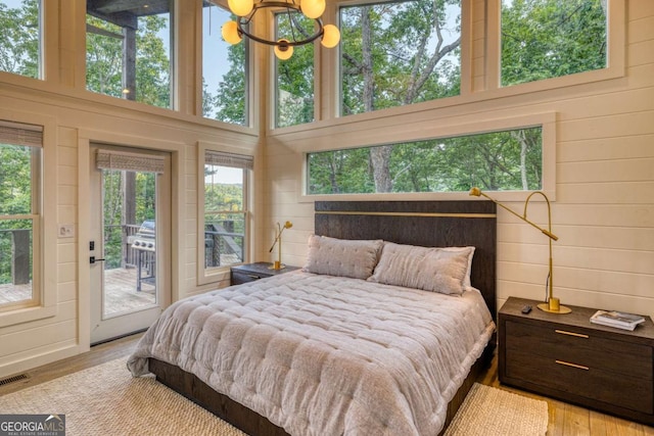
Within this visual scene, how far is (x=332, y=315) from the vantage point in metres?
2.32

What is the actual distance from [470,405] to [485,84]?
8.91ft

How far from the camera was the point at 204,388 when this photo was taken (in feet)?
7.52

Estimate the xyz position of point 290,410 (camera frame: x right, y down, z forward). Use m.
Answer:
(-0.19, 0.99, 1.77)

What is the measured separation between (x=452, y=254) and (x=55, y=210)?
138 inches

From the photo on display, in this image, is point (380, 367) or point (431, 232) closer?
point (380, 367)

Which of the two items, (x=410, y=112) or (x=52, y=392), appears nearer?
(x=52, y=392)

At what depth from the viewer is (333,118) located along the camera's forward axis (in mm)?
4215

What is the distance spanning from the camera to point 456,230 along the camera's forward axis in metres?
3.33

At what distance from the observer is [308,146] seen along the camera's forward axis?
449 centimetres

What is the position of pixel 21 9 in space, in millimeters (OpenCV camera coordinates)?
(-2578, -1762, 2934)

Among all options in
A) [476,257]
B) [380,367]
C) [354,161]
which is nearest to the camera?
[380,367]

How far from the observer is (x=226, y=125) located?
4422mm

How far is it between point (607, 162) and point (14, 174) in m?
4.81

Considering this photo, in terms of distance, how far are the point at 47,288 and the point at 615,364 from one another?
4.37 metres

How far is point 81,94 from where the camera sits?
124 inches

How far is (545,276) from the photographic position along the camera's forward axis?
2.97 meters

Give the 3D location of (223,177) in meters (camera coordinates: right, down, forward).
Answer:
(-1.36, -0.54, 4.56)

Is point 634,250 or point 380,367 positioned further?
point 634,250

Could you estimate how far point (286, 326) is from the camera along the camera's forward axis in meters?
2.10

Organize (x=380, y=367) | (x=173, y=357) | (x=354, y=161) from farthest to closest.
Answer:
(x=354, y=161) → (x=173, y=357) → (x=380, y=367)

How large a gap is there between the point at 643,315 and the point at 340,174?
306cm

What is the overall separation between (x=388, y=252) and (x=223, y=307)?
1672 mm
